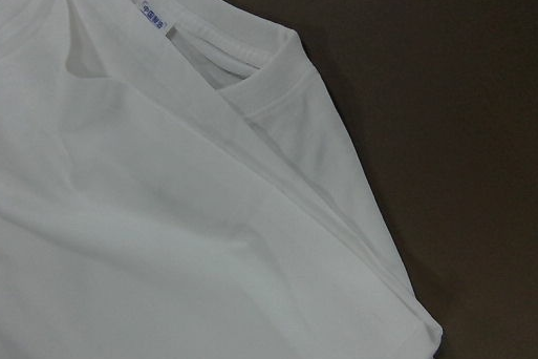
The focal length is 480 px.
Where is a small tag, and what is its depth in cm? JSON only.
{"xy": [156, 20], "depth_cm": 30.8}
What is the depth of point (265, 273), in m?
0.303
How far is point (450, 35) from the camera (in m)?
0.253
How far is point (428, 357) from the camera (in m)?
0.273
